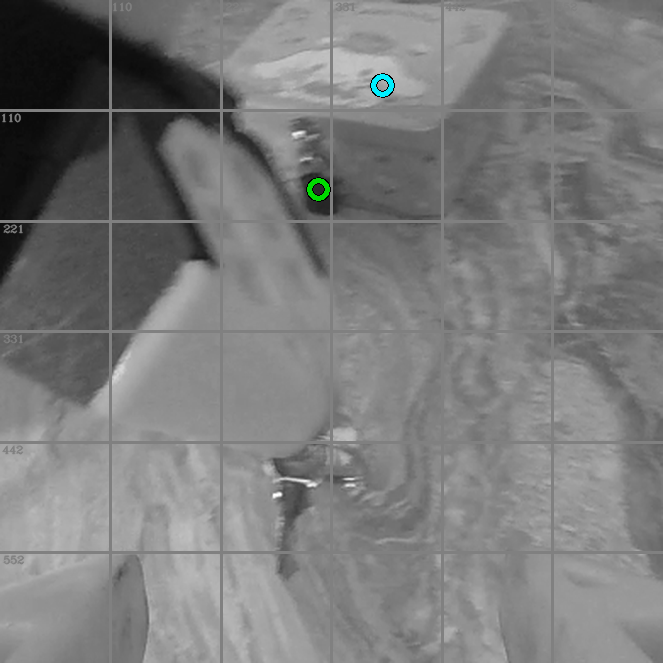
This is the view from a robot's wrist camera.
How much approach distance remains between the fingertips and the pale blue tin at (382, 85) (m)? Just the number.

0.357

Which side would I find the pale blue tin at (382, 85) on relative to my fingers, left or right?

right

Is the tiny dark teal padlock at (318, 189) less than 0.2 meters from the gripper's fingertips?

no

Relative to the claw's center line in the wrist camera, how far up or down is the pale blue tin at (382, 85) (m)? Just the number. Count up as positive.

+0.036

